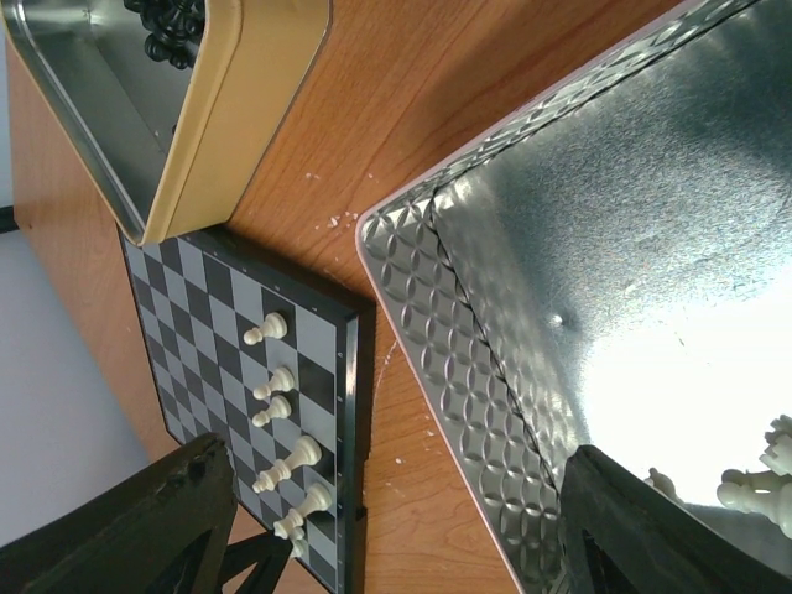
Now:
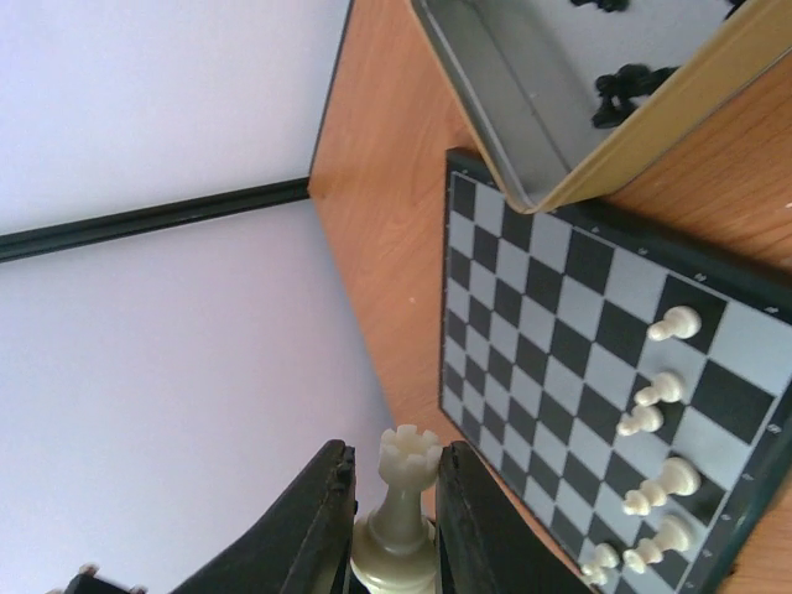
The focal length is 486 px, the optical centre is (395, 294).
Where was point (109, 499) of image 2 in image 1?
out of view
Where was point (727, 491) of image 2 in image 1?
[334, 454]
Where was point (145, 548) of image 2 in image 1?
out of view
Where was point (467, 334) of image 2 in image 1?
[165, 356]
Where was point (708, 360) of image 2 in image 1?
[298, 354]
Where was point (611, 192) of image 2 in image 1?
[225, 220]
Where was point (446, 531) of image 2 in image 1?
on the gripper
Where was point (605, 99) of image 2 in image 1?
hidden
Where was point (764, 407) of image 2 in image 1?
[332, 384]
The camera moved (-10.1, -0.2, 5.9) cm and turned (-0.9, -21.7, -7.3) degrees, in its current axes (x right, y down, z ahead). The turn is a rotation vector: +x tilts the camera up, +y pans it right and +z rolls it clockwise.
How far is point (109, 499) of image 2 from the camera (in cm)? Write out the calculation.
In image 1: out of view, so can't triangulate
Depth ≈ 64.4 cm
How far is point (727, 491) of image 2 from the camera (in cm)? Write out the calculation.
In image 1: (334, 454)
Lens distortion: small
Corrected for the turn = (334, 454) rotated by (0.9, 21.7, 7.3) degrees = (500, 451)
Parallax in x = 500 - 727 = -227 px
Pixels from centre = 500 - 395 = 105 px
Depth = (focal length * move right - pixels from centre * move ahead) / parallax = (486 * (-10.1) - 105 * 5.9) / (-227) = (-4908.6 - 619.5) / (-227) = -5528.1 / (-227) = 24.4 cm
